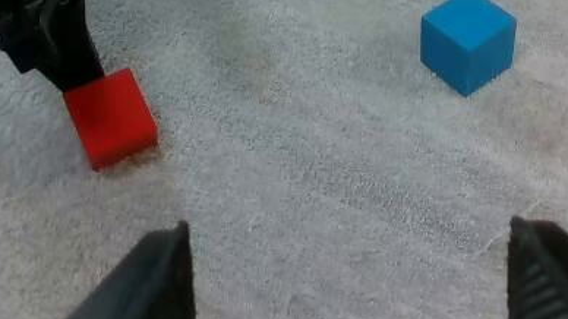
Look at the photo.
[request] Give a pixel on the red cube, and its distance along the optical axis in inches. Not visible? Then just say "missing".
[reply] <111, 117>, 19.9 in
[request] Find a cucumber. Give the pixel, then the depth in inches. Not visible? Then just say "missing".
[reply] missing
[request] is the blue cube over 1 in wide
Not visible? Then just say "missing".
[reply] Yes.
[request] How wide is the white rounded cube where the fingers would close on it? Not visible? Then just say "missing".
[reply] missing
